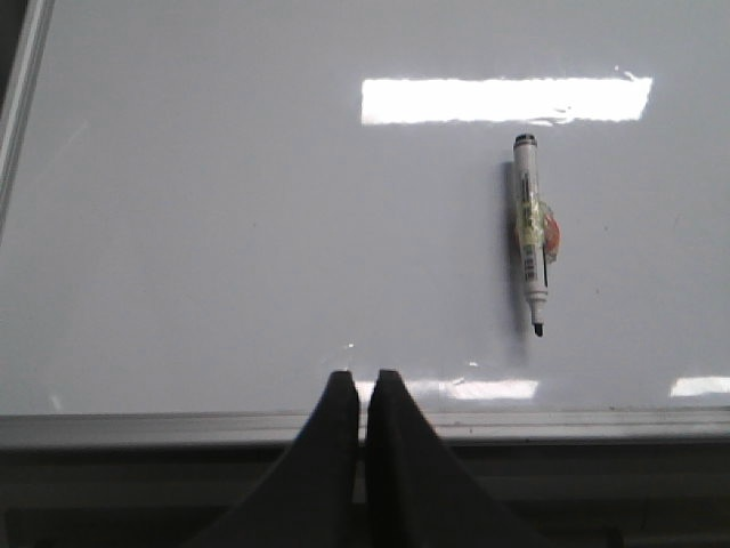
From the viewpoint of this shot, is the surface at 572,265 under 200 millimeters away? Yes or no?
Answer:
No.
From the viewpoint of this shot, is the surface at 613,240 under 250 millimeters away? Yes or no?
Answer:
No.
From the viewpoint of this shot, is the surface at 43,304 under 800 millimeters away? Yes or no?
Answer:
Yes.
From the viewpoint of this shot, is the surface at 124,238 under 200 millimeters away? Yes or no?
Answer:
No.
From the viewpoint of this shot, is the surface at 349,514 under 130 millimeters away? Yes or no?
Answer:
Yes.
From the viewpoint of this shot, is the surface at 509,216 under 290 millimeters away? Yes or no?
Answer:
No.
